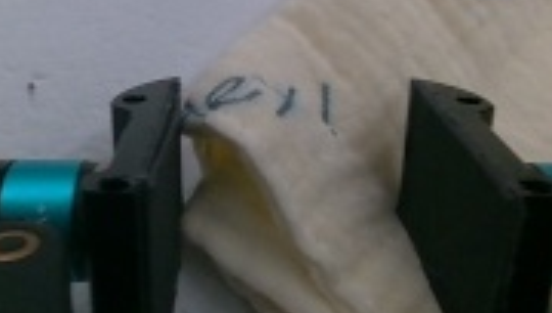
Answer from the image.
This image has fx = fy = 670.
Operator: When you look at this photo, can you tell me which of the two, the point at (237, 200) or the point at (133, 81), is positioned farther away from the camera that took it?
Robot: point at (133, 81)
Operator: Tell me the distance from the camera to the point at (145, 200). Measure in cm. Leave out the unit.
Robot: 6.9
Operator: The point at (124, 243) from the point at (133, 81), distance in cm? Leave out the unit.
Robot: 5.5
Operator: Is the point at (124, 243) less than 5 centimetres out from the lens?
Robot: no
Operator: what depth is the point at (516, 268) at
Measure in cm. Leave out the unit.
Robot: 7.1
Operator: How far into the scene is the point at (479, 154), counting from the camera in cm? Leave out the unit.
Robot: 7.6
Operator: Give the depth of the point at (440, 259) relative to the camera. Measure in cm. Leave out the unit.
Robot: 8.4
